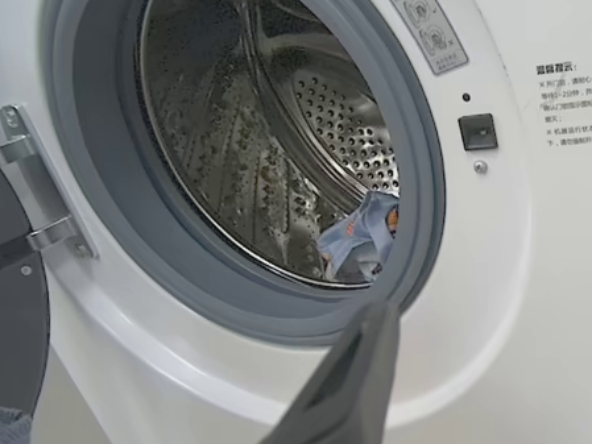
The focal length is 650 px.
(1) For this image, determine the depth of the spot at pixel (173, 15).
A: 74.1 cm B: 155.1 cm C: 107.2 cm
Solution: A
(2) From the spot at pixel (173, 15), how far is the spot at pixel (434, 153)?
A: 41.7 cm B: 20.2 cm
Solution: A
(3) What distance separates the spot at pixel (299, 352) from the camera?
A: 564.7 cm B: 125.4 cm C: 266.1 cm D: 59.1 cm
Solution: D
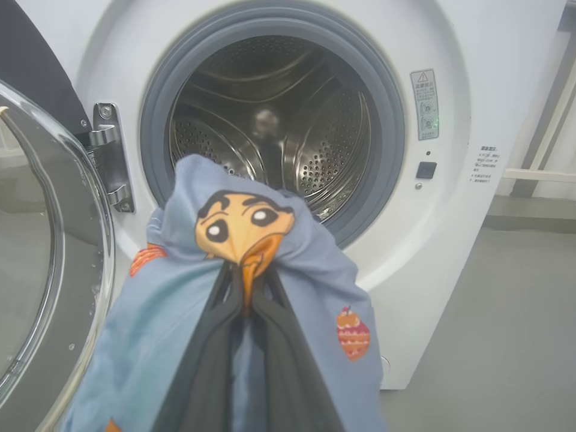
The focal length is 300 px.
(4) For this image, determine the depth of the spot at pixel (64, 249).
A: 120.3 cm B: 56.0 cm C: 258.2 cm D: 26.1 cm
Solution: D
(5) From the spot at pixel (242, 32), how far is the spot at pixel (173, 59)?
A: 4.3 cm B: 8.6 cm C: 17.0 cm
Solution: B
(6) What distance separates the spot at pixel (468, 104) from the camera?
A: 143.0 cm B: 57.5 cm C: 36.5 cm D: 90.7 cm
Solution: C
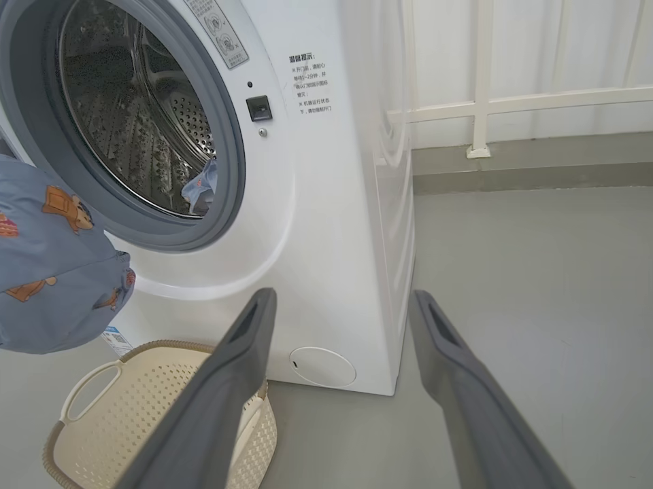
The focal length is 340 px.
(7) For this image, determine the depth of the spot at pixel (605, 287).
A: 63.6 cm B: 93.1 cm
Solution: A
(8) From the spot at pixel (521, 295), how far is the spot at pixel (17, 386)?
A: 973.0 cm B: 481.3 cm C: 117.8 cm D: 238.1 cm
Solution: C
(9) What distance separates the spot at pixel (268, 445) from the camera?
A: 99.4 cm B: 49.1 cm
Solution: B
